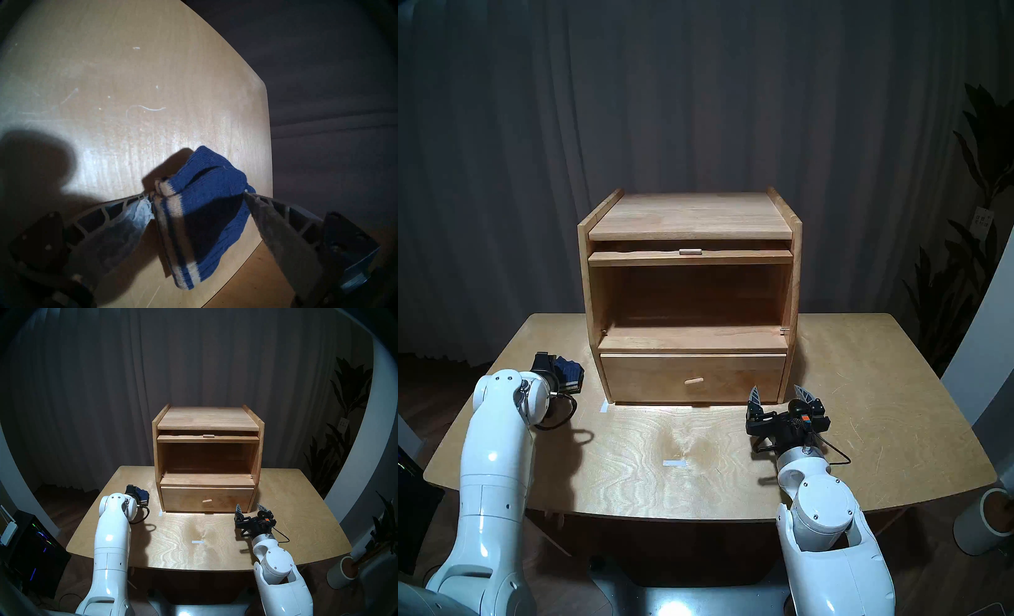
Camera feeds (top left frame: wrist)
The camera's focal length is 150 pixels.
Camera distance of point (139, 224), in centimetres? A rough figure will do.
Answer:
About 9cm.
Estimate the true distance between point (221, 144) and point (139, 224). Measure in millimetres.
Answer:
About 137mm.
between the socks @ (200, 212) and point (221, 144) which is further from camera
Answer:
Point (221, 144).
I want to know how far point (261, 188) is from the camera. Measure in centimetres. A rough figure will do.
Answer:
About 30cm.
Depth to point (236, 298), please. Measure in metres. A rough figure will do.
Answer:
About 0.15m.
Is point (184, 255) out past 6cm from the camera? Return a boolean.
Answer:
True
